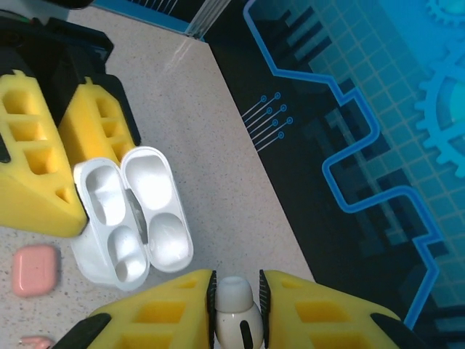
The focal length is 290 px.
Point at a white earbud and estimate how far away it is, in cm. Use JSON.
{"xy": [240, 325], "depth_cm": 8.2}
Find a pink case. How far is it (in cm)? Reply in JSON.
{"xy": [34, 261], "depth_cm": 33.8}
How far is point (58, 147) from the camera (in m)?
0.108
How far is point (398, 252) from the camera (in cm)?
56.7
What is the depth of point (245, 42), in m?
0.777
